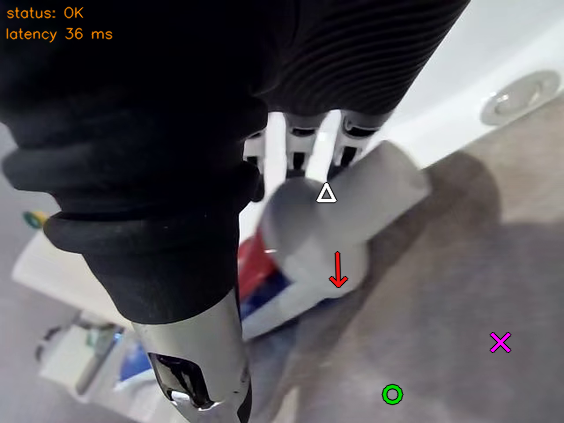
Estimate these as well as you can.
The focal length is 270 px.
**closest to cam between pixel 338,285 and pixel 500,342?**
Pixel 500,342.

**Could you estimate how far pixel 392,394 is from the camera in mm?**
88 millimetres.

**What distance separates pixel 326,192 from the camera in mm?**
106 millimetres.

